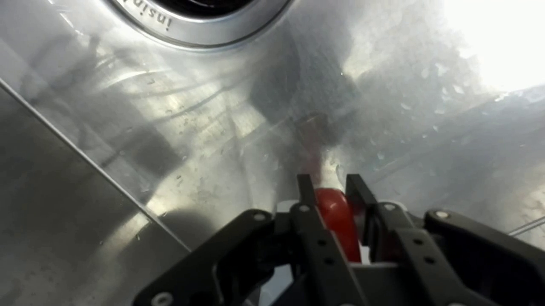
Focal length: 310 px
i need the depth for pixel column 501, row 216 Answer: It's roughly 22.7 cm from the lens.
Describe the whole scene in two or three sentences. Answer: A black gripper reaches in from the bottom of the photo, with a shiny red object between its fingers. Below it is a scratched, silvery metal surface that looks like a sink, with a round drain partly visible at the top. Bright light glares off the metal in the upper right.
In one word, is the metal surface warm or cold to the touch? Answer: I can't tell from a photo how warm or cold the metal is.
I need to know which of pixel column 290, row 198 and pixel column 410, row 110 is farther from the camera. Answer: Pixel column 290, row 198 sits farther back.
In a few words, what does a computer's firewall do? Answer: Blocks unwanted network traffic.
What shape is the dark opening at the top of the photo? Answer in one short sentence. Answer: It looks round, though only part of it is in view.
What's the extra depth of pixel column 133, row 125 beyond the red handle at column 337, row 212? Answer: Depth difference is 5.3 cm.
